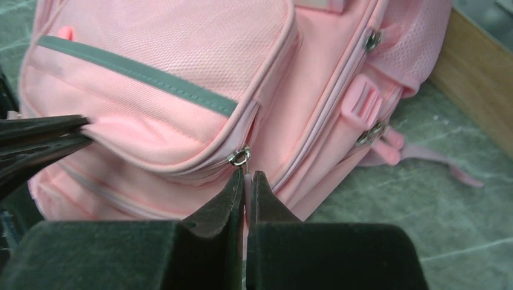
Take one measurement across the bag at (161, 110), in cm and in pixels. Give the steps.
Real size ≈ 29.1 cm
Edges: (21, 110), (393, 110)
Size in pixels = 393 - 21 = 372 px
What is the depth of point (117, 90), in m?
0.155
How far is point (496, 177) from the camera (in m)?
0.246
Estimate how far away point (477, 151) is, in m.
0.252
